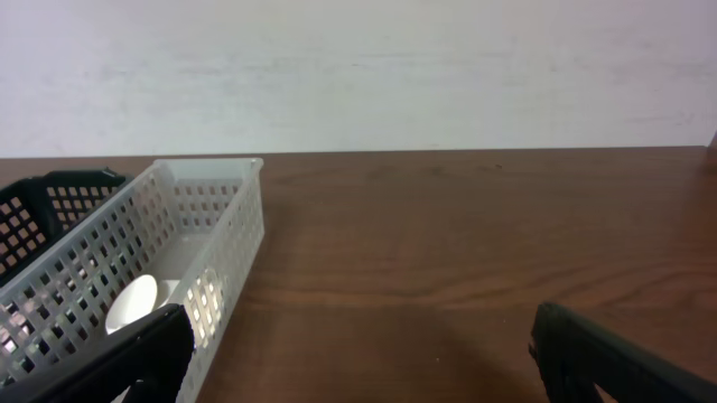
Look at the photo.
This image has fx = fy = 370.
(1) Am I to the right of the white basket at [175, 230], meaning I should slide left?
Solution: yes
(2) Work out how far the dark basket at [48, 202] is from the camera's viewpoint. Report lengths in centimeters.
Solution: 37.1cm
(3) The white basket at [175, 230]: still ahead of the fingertips after they advance 20cm in the direction they face?
Solution: yes
(4) I need to line up with the dark basket at [48, 202]. How far sideways, in centimeters?
Solution: left by 31.8cm
